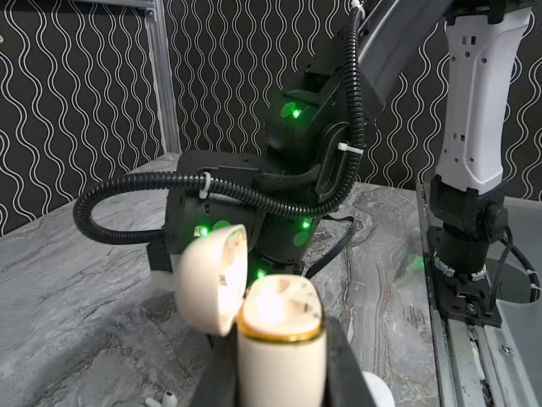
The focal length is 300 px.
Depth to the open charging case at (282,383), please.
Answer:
Approx. 70 millimeters
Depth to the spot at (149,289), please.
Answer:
Approx. 455 millimeters
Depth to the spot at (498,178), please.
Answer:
Approx. 364 millimeters
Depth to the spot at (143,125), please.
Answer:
Approx. 873 millimeters
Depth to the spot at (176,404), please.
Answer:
Approx. 322 millimeters
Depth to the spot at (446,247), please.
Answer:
Approx. 439 millimeters
